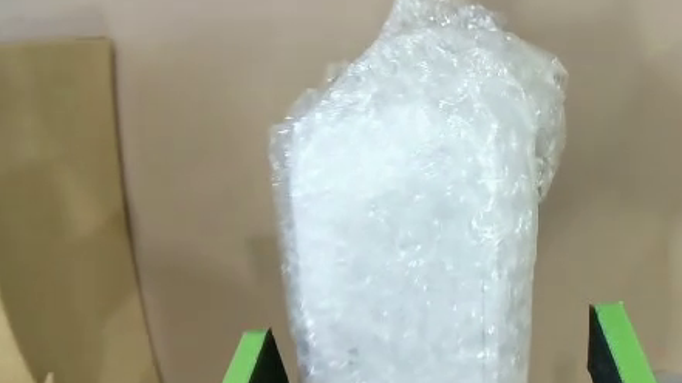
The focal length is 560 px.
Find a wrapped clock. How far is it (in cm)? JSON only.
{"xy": [418, 210], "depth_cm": 11.4}
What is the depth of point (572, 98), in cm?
18.5
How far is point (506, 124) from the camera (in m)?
0.11
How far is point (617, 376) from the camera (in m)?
0.11
